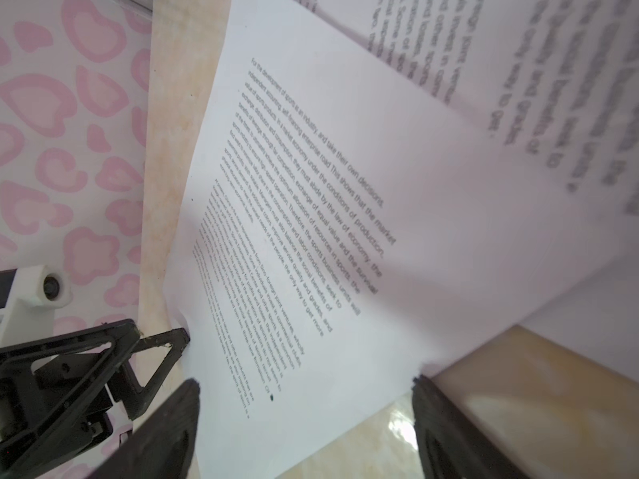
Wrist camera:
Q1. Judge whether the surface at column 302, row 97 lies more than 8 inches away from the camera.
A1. No

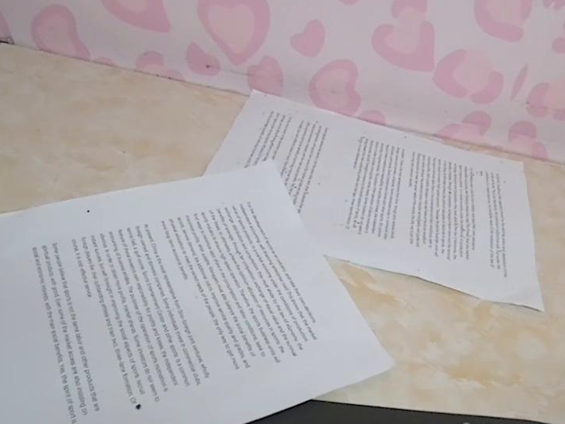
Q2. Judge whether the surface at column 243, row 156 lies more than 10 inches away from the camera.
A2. Yes

